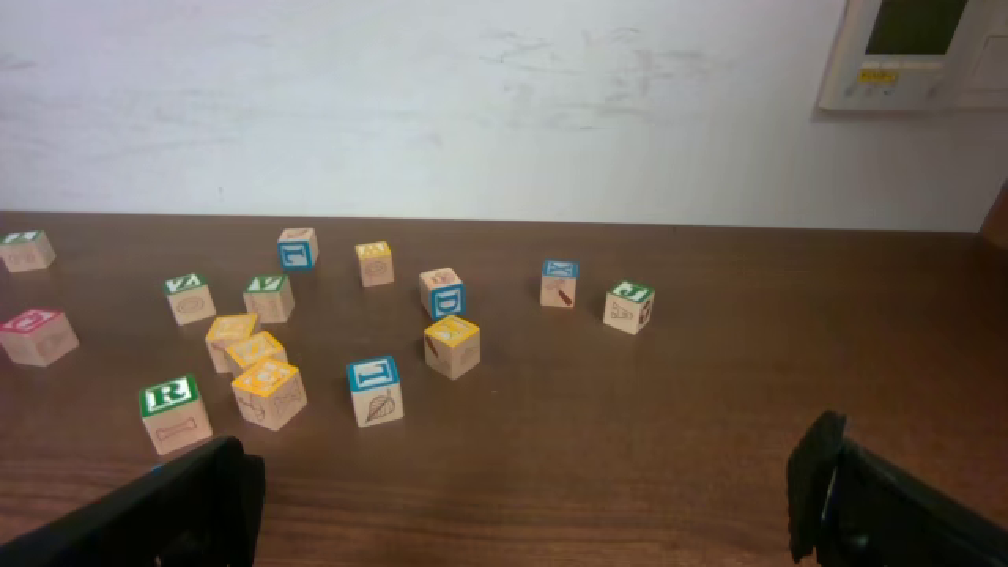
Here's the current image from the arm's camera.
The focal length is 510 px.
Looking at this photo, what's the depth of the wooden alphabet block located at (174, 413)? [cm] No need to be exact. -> 30
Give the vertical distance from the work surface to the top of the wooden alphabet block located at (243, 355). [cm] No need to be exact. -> 3
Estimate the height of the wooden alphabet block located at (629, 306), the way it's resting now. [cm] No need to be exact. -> 3
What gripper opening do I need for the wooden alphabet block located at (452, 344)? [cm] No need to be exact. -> 4
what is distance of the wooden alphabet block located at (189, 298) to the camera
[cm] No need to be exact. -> 43
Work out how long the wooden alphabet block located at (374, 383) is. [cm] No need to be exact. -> 4
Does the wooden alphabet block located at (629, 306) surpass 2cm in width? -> yes
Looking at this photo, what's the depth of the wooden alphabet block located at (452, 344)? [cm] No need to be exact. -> 36
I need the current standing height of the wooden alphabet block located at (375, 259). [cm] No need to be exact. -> 3
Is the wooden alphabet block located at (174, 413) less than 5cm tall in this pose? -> yes
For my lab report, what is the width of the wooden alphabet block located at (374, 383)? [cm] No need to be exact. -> 3
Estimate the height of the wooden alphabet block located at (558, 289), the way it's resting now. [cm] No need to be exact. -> 3
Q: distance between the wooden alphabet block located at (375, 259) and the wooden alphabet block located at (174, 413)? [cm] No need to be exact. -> 22
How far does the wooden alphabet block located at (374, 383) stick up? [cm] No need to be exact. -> 3
